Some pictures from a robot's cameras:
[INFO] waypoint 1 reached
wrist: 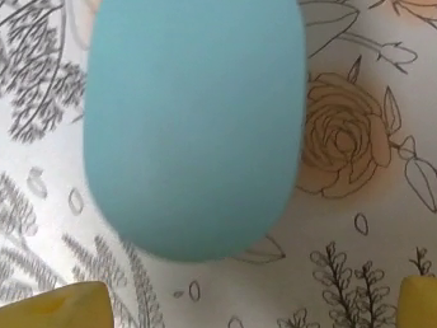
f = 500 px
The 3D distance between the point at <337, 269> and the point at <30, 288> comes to 2.8 in.
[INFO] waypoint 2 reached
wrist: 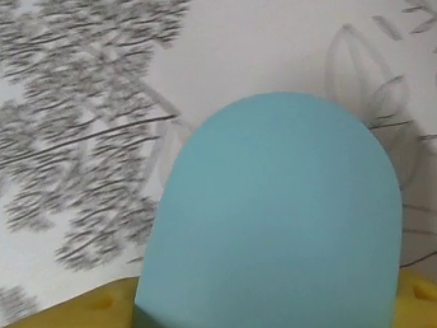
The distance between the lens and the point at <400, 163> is 4.2 in.
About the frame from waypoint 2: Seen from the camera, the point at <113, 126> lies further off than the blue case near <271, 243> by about 1.5 in.
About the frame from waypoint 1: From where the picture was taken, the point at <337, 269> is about 4.3 in away.
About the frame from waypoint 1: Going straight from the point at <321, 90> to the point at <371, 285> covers 1.7 in.
